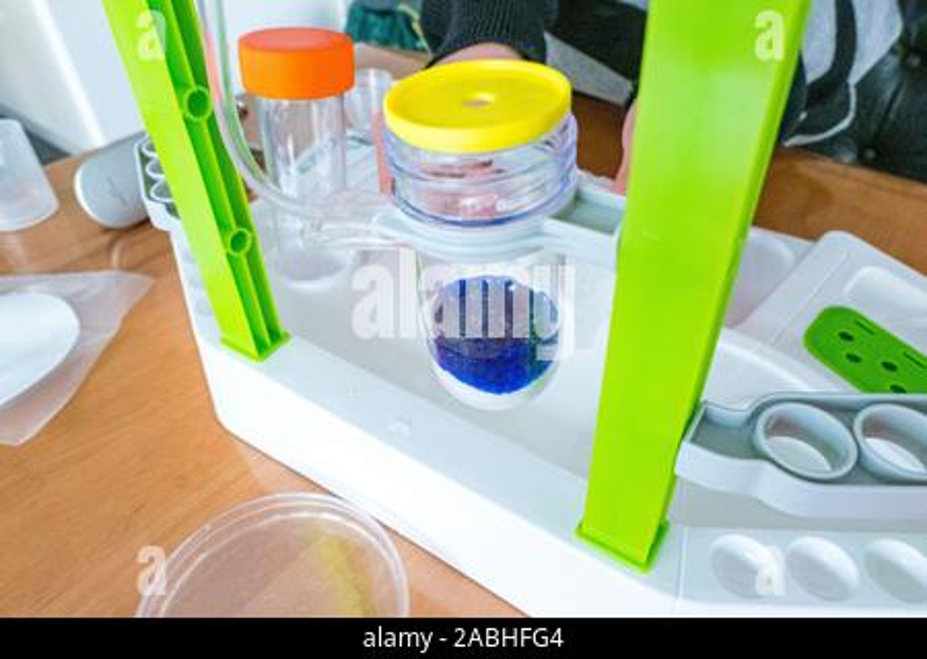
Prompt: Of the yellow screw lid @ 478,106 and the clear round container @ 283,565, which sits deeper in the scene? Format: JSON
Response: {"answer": "clear round container"}

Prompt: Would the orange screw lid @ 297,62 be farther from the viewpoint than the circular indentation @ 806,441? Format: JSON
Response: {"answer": true}

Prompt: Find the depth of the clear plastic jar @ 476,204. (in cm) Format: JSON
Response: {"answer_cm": 31.4}

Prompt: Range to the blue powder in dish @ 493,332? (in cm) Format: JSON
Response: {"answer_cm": 39.1}

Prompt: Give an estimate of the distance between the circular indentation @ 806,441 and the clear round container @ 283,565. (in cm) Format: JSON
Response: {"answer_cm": 18.4}

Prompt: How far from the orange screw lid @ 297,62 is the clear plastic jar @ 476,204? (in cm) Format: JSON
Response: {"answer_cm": 9.2}

